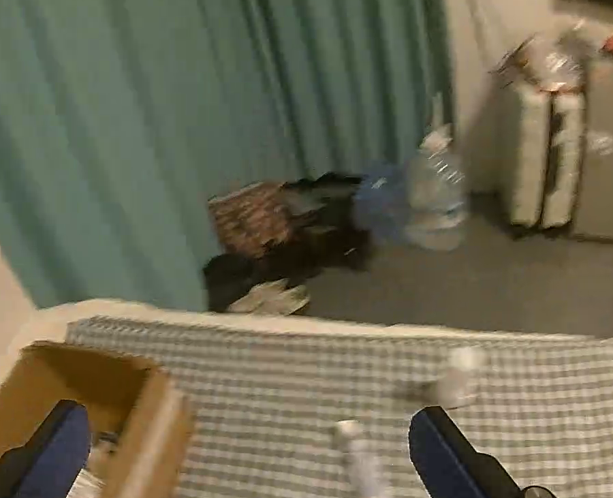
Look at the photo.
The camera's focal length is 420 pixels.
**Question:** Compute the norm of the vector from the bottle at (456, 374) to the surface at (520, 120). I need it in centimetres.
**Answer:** About 132.9 cm.

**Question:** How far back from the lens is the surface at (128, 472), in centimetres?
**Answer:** The surface at (128, 472) sits about 32.8 cm away.

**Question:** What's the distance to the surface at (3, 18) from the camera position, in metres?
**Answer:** Its depth is about 0.639 m.

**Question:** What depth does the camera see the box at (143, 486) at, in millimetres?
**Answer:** The camera is 353 mm from the box at (143, 486).

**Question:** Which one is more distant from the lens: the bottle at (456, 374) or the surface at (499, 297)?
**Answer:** The surface at (499, 297).

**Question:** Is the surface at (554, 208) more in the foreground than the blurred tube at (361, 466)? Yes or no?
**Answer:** No.

